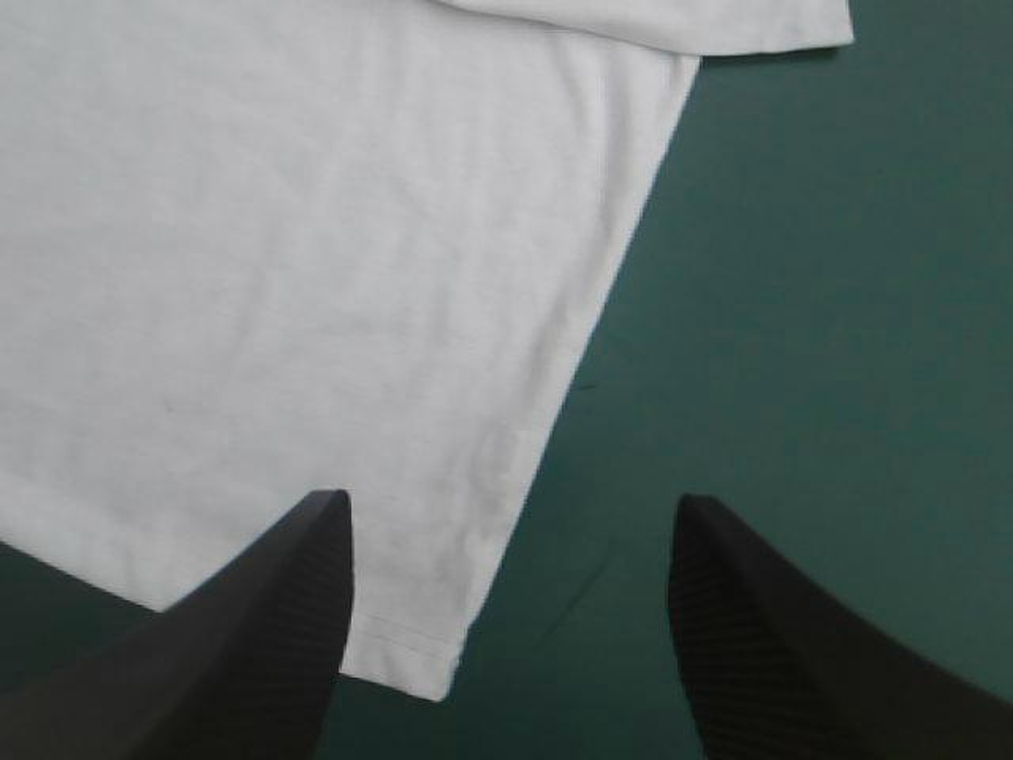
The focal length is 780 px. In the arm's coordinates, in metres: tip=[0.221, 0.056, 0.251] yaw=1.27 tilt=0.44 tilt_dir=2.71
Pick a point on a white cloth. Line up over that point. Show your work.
White cloth: pixel (314, 236)
Spot straight below the gripper: (477, 463)
Offset right in the picture ≈ -0.062 m
Offset up in the picture ≈ 0.083 m
Picture right, in the arm's axes = (cos(yaw), sin(yaw)) = (cos(1.27), sin(1.27)) = (0.296, 0.955)
Picture up, in the arm's axes = (-sin(yaw), cos(yaw)) = (-0.955, 0.296)
Move = offset right × picture right + offset up × picture up = -0.062 × (0.296, 0.955) + 0.083 × (-0.955, 0.296) = (-0.098, -0.035) m
New position = tip + move = (0.221, 0.056) + (-0.098, -0.035) = (0.123, 0.021) m
Length of the move = √((-0.098)² + (-0.035)²) = 0.104 m
Lined up before the move (within 0.02 m)? 0.104 ≥ 0.02, so no
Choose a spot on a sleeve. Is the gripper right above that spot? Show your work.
Sleeve: pixel (694, 27)
Spot straight below the gripper: (477, 463)
Offset right in the picture ≈ 0.079 m
Offset up in the picture ≈ 0.169 m
Picture right, in the arm's axes = (cos(yaw), sin(yaw)) = (cos(1.27), sin(1.27)) = (0.296, 0.955)
Picture up, in the arm's axes = (-sin(yaw), cos(yaw)) = (-0.955, 0.296)
Move = offset right × picture right + offset up × picture up = 0.079 × (0.296, 0.955) + 0.169 × (-0.955, 0.296) = (-0.138, 0.125) m
New position = tip + move = (0.221, 0.056) + (-0.138, 0.125) = (0.083, 0.181) m
Length of the move = √((-0.138)² + 0.125²) = 0.186 m
Lined up (within 0.02 m)? 0.186 ≥ 0.02, so no
